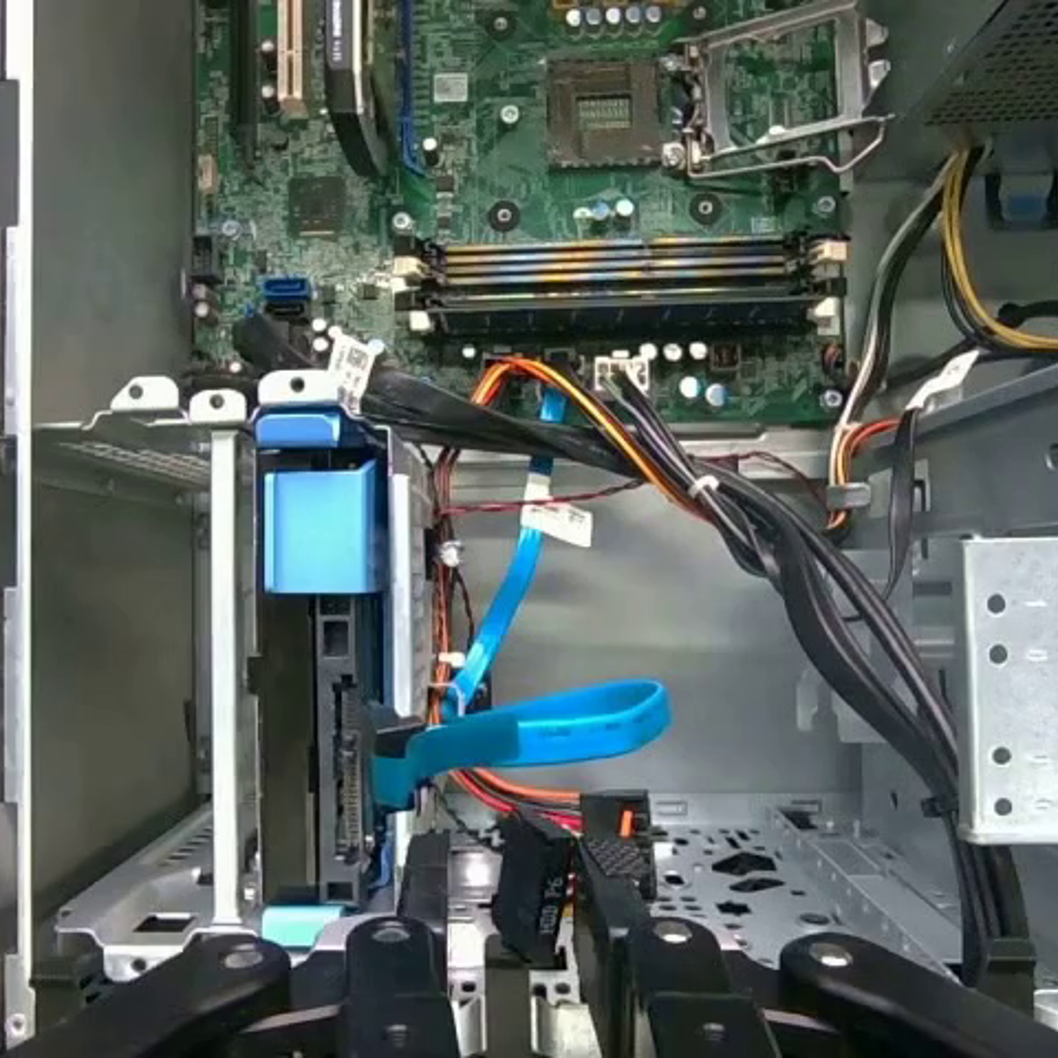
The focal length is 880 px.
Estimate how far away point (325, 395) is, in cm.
18.7
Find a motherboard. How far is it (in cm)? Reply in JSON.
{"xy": [457, 181], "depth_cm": 33.1}
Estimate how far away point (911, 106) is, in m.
0.280
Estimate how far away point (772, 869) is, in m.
0.278
